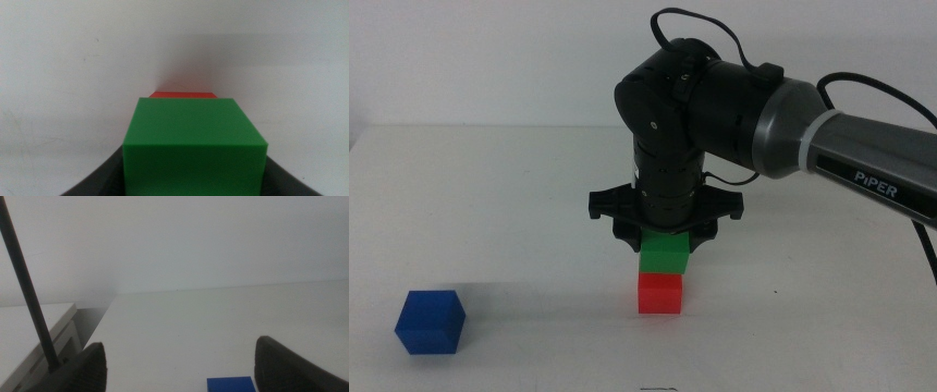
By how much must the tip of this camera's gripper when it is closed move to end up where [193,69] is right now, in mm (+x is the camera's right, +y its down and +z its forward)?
(10, -56, 81)

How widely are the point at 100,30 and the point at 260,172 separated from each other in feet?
0.523

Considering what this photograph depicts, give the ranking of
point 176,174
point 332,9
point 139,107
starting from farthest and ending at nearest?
point 332,9
point 139,107
point 176,174

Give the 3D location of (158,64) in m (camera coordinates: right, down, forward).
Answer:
(-0.010, -0.029, 0.199)

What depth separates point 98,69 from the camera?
0.200 m

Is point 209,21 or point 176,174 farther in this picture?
point 209,21

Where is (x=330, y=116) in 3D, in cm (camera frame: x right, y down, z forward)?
(13.1, 1.4, 20.3)

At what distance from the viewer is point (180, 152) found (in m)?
0.082

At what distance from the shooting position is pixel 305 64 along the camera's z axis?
0.653 ft

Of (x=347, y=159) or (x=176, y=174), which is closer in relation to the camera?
(x=176, y=174)

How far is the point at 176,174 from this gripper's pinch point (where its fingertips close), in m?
0.036

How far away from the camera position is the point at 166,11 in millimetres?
195

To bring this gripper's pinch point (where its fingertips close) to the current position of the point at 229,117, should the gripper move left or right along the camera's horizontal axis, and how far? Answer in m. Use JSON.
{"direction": "right", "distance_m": 0.017}

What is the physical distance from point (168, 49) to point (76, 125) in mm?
99

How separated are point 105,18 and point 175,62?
65 mm

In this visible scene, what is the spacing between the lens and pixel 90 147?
208mm

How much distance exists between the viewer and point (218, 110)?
109mm

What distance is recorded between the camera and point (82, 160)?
0.210 meters

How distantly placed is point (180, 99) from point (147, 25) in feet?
0.317

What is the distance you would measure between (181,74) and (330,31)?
0.404 ft

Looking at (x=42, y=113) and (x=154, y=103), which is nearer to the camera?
(x=154, y=103)

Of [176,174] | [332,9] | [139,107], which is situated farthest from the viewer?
[332,9]

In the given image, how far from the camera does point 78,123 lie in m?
0.206

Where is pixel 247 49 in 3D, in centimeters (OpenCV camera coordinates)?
(6.2, -4.0, 19.8)

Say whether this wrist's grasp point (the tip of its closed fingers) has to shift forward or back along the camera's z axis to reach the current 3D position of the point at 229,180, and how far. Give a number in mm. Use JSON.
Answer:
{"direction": "back", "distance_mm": 34}

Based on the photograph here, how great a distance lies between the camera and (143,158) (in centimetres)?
8.3

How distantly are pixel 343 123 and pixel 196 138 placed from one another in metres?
0.179
